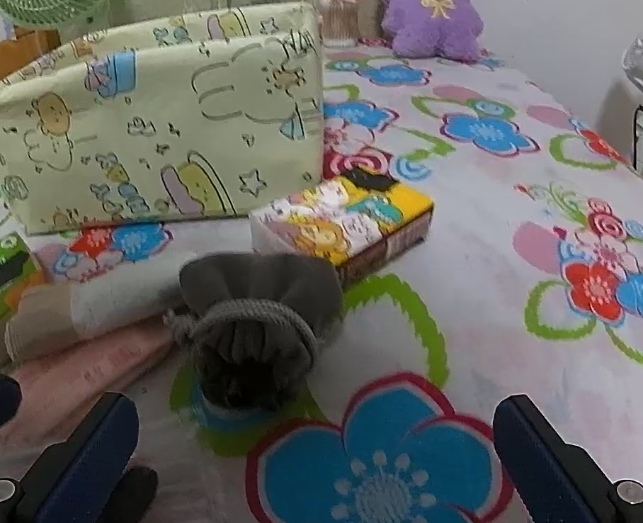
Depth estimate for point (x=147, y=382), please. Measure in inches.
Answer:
I'd say 6.1 inches.
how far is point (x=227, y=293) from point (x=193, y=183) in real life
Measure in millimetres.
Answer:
roughly 97 millimetres
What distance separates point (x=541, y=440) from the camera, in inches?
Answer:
It's 3.3 inches away.
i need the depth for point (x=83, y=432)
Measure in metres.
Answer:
About 0.084 metres.
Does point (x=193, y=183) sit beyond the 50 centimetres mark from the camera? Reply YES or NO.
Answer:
NO
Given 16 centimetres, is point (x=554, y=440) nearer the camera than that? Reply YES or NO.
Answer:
YES
